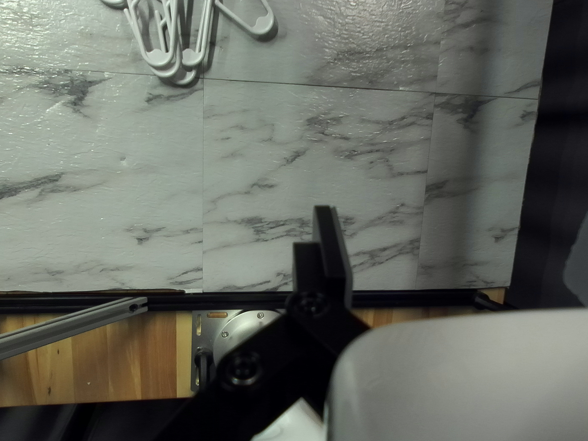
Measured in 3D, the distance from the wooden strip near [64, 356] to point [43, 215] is 19 centimeters.
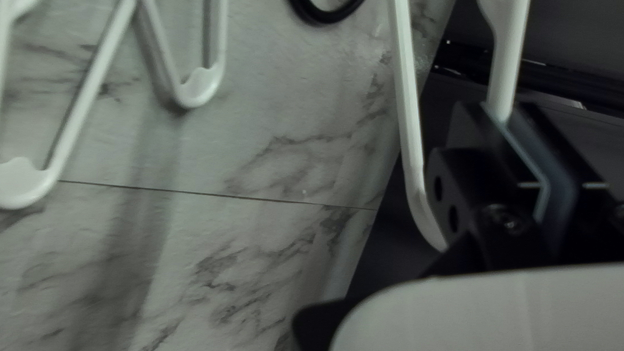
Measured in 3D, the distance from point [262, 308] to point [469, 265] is 38 centimeters.
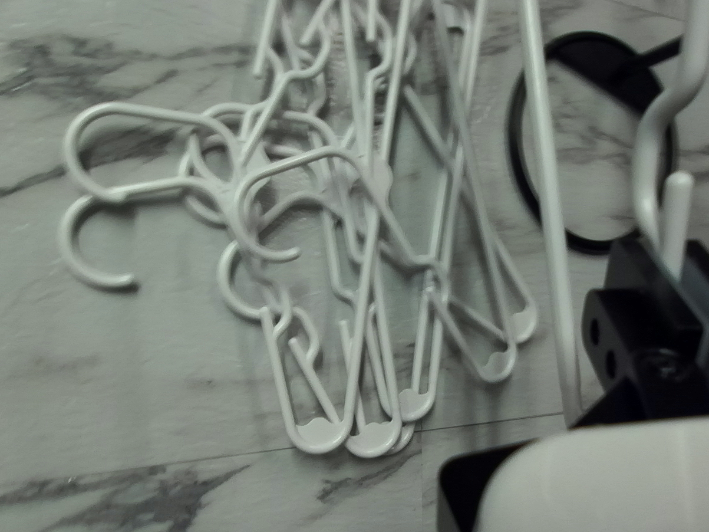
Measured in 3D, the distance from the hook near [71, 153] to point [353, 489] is 24 centimeters.
